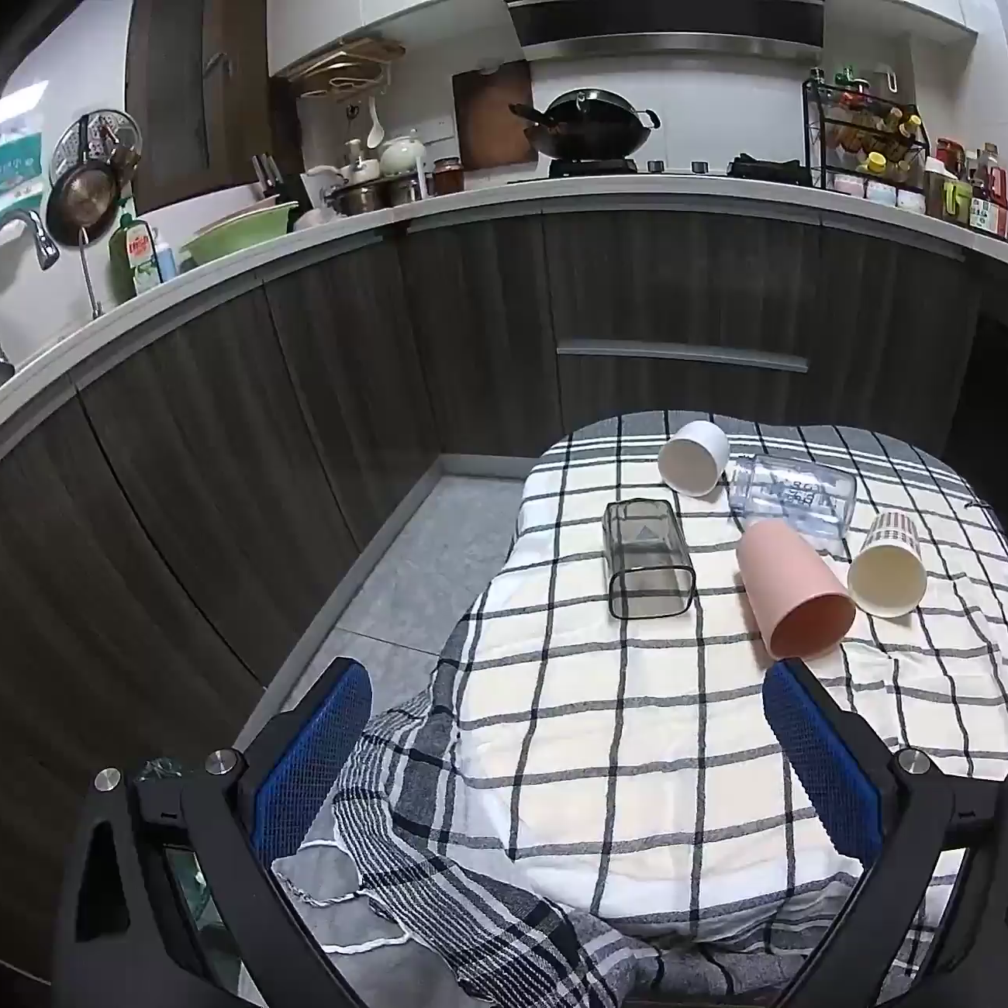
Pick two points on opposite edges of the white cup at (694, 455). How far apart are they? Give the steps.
True size ≈ 8.4 cm
Edge pixels: (677, 491), (712, 421)
Size in pixels = √((712 − 677)² + (491 − 421)²) = 78 px
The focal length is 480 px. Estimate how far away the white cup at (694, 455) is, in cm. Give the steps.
Depth = focal length × true size ÷ size in pixels = 480 × 8.4 ÷ 78 = 51.7 cm
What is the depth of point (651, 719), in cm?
30.8
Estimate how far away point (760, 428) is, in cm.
60.3
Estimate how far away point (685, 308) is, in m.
0.944
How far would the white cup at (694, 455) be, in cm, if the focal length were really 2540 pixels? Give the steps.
Depth = focal length × true size ÷ size in pixels = 2540 × 8.4 ÷ 78 = 273.5 cm
